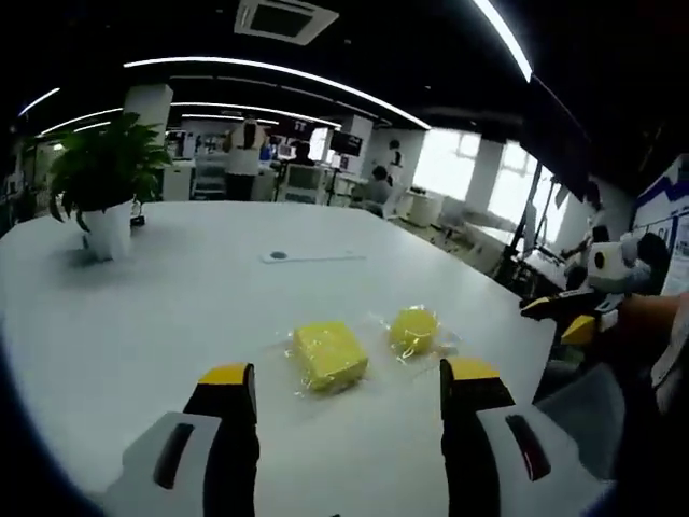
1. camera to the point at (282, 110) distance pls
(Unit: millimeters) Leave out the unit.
5269
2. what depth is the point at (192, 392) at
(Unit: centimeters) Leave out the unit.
18.3
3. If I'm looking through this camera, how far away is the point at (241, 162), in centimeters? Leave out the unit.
229.4
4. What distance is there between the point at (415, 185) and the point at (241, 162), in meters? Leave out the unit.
4.482
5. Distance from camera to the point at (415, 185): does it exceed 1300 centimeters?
Nope.
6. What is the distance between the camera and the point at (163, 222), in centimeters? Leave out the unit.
56.6
